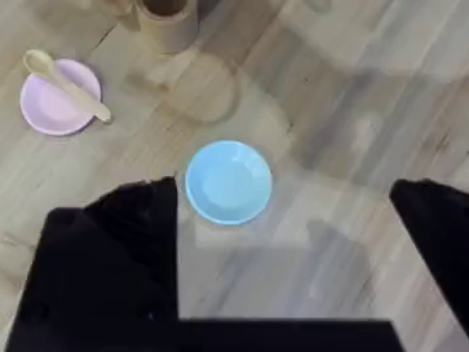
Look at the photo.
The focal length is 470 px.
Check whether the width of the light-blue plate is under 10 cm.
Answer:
yes
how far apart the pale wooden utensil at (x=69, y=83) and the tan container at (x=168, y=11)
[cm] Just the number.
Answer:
12.3
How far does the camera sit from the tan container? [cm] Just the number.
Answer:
47.2
